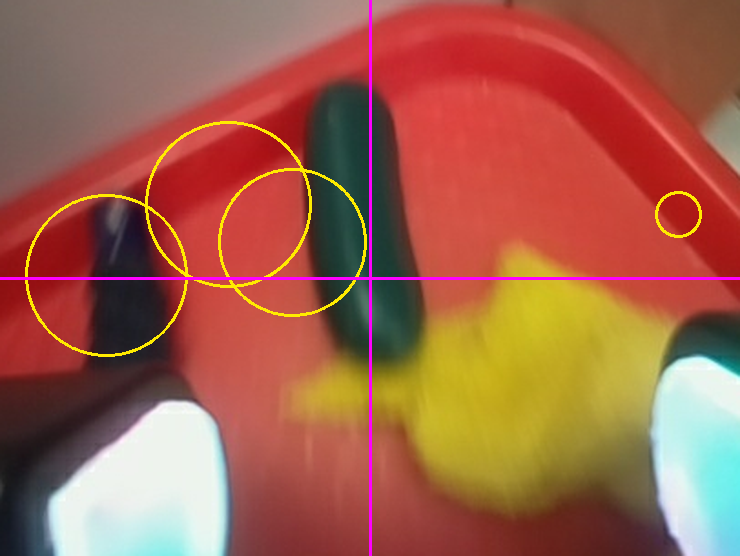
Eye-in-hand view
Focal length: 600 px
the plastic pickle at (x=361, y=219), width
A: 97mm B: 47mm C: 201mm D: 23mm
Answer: D
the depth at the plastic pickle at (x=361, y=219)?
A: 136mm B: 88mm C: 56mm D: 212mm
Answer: A
